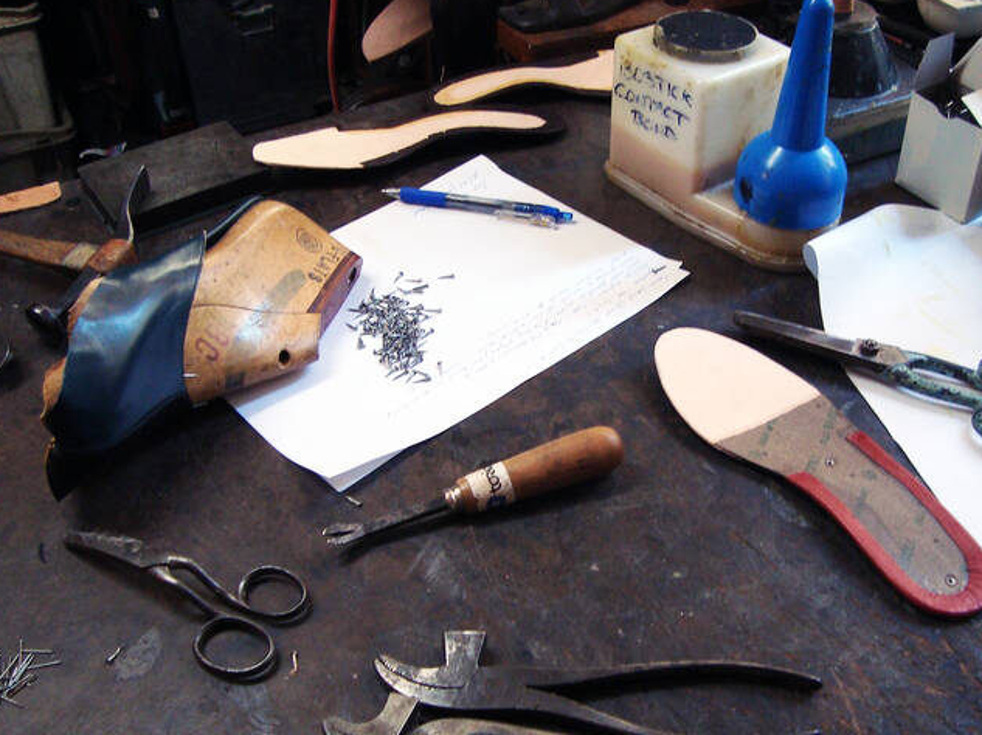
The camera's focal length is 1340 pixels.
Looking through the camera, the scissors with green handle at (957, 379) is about 0.77 metres away.
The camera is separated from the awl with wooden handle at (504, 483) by 0.71 metres.
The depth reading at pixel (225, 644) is 0.67 metres.
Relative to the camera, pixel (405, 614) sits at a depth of 0.67 metres.
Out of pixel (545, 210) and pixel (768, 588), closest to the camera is pixel (768, 588).
